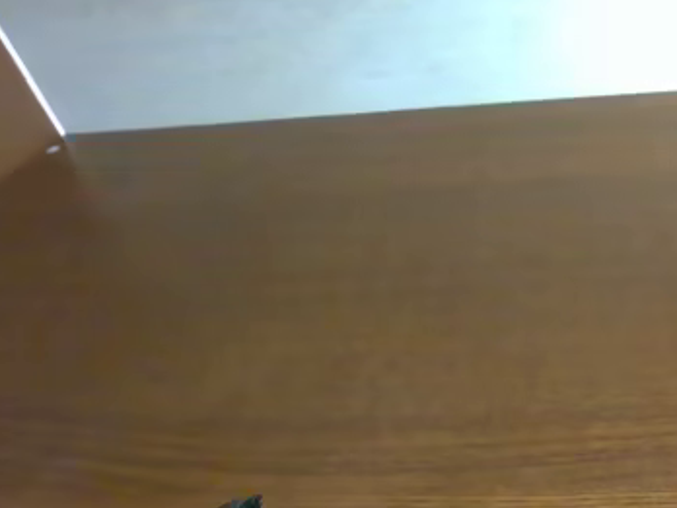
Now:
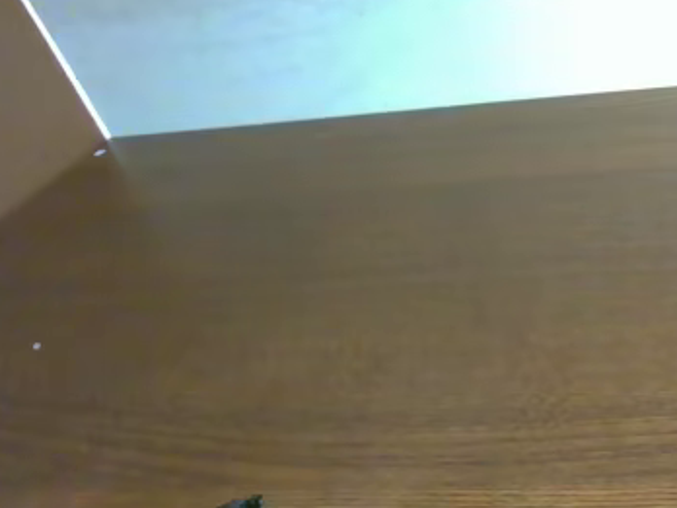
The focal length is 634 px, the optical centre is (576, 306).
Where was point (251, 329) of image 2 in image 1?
[214, 334]
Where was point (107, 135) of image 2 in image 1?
[62, 131]
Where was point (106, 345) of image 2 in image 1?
[62, 349]
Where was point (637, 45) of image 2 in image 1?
[607, 51]
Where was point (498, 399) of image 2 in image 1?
[463, 405]
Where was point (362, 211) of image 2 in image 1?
[330, 213]
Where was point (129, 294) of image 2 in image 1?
[87, 297]
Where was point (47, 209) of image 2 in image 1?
[2, 208]
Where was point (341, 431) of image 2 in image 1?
[304, 437]
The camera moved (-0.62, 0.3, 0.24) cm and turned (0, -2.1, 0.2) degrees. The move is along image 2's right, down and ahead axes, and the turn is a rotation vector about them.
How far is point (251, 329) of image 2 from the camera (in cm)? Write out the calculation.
Same point in image 1: (214, 334)
Lens distortion: small
Without the rotation = (214, 334) rotated by (0, 2.1, -0.2) degrees = (244, 335)
Parallax in x = 244 - 251 = -7 px, too small to triangulate
Depth by eye ≈ 38.2 cm
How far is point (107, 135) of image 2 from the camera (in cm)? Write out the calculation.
Same point in image 1: (62, 131)
Lens distortion: too large to triangulate
Depth by eye ≈ 65.5 cm
